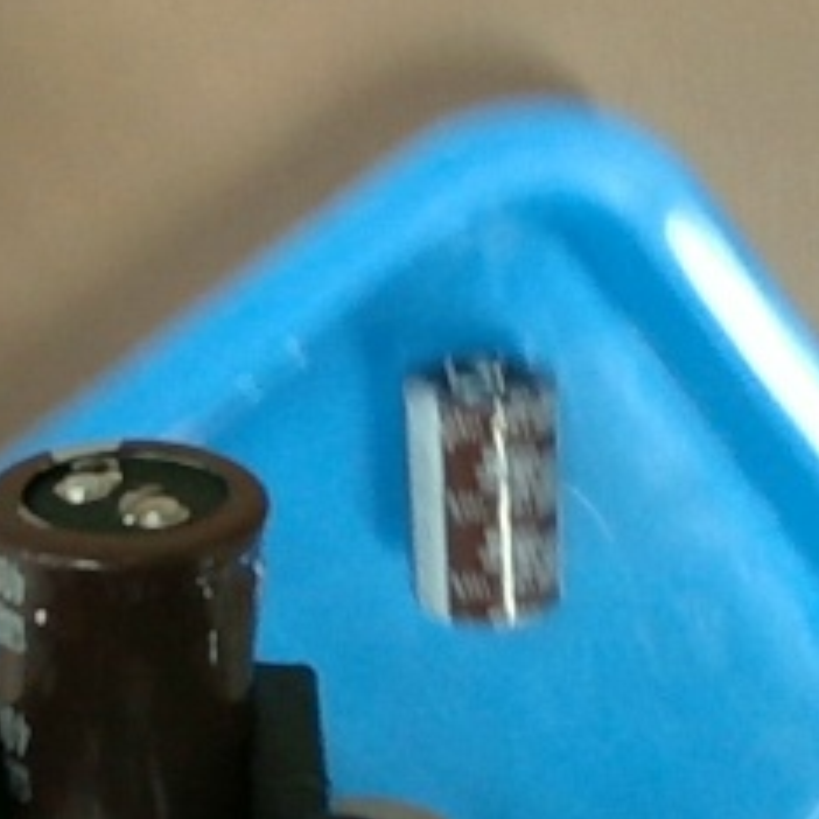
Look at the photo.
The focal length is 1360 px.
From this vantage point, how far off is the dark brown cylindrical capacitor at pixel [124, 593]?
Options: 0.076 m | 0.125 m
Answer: 0.125 m
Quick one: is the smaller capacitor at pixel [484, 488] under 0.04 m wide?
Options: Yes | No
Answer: Yes
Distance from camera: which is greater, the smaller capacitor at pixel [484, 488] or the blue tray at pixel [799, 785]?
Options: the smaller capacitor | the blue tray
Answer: the blue tray
